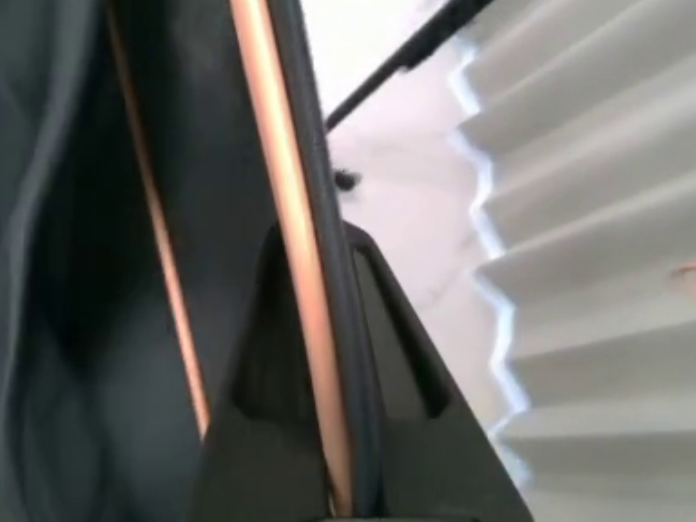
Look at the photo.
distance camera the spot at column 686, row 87 approx. 1.25 meters
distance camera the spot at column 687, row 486 approx. 1.15 meters
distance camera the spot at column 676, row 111 approx. 1.26 meters
